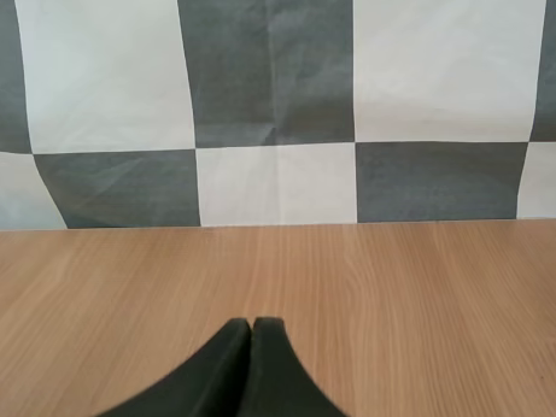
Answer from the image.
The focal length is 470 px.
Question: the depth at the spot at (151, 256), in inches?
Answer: about 15.7 inches

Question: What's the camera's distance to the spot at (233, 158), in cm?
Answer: about 46.4 centimeters

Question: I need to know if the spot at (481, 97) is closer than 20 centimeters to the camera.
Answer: no

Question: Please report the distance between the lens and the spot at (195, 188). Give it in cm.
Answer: about 47.6 centimeters

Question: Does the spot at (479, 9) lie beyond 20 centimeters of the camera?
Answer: yes

